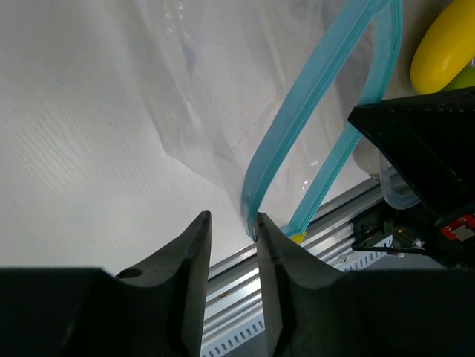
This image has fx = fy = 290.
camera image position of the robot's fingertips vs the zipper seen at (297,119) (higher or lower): Lower
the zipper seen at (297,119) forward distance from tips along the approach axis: 28 millimeters
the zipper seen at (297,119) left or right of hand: Right
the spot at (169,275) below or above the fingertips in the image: Below
